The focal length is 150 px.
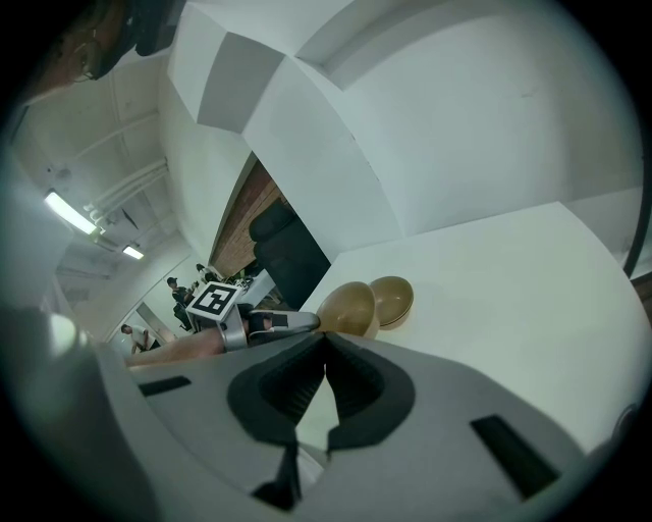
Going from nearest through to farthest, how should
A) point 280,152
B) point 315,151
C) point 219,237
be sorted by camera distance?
point 315,151
point 280,152
point 219,237

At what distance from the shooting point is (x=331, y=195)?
52.8 centimetres

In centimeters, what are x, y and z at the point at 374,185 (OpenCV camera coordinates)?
(15.1, -22.6, 42.6)

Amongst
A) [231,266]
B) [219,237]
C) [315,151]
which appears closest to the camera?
[315,151]

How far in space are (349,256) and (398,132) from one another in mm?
441

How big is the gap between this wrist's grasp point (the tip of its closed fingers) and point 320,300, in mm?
380

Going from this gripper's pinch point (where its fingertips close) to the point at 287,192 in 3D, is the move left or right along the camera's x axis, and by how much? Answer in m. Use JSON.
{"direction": "left", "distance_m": 0.154}

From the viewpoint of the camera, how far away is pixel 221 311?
0.561ft

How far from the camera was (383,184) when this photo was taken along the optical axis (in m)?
0.41

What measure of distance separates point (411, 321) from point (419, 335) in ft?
0.11

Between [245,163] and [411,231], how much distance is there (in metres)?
0.88

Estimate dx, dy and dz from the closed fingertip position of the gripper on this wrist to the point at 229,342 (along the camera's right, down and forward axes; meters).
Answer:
(-0.108, 0.048, 0.049)

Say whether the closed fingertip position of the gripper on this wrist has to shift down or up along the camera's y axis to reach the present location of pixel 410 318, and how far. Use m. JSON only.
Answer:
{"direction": "down", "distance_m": 0.058}

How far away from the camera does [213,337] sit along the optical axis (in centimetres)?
15.8

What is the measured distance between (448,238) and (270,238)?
35.66 inches

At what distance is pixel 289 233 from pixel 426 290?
2.511 ft

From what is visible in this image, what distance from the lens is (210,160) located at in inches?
33.35

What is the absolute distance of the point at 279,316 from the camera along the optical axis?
21.3 centimetres

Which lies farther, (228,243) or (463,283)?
(228,243)

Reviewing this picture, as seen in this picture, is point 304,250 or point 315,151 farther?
point 304,250

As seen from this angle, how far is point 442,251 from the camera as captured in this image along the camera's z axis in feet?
1.08

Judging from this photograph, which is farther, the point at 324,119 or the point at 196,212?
the point at 196,212

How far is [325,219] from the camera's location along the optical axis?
24.43 inches

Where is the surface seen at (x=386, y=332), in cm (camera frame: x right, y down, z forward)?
(11.8, 13.9, 26.3)

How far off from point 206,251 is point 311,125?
3.67 meters

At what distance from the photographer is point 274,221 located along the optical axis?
2.887ft

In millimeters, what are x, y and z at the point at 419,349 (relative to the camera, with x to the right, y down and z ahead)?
(151, 143, 201)
